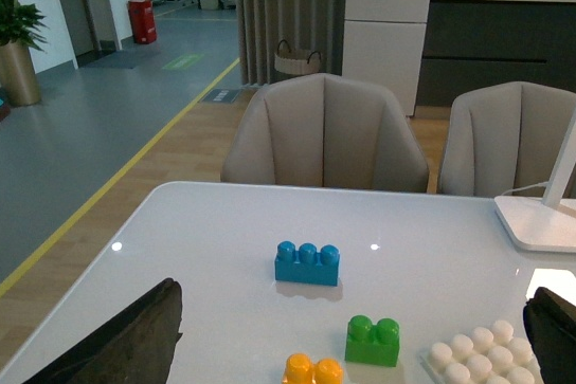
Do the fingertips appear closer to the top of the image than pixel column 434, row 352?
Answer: yes
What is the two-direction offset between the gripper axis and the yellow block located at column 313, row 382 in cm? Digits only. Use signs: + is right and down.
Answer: -0.8, 31.7
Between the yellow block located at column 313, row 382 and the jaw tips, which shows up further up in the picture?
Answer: the jaw tips
